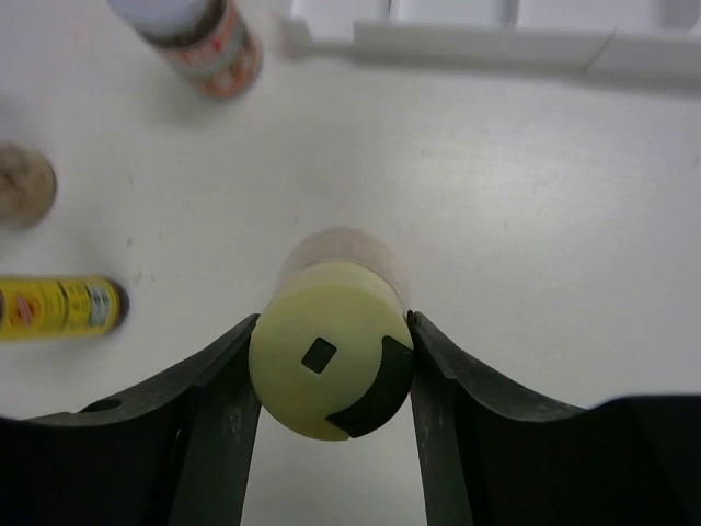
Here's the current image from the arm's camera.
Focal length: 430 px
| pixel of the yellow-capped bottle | (318, 384) |
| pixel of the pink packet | pink packet not visible |
